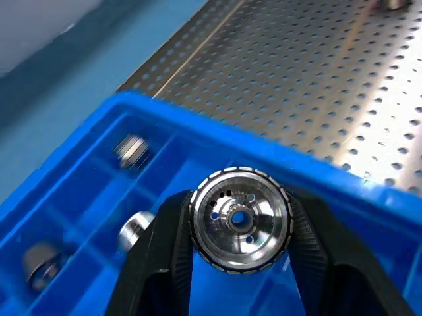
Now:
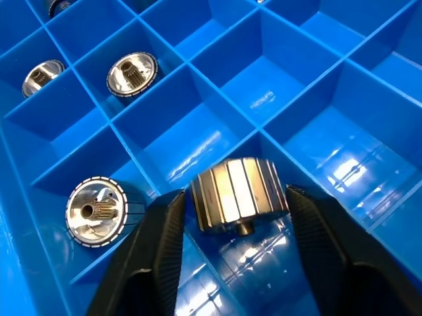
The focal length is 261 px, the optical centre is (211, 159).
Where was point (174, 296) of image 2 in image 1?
on the gripper
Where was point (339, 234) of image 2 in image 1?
on the gripper
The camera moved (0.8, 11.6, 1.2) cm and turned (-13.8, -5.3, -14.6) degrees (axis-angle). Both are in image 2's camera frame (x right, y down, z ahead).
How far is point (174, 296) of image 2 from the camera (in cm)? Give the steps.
Match in image 1: it moves with the camera, so can't triangulate
Estimated depth ≈ 7.8 cm
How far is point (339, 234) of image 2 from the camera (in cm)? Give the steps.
Match in image 1: it moves with the camera, so can't triangulate
Estimated depth ≈ 6.7 cm
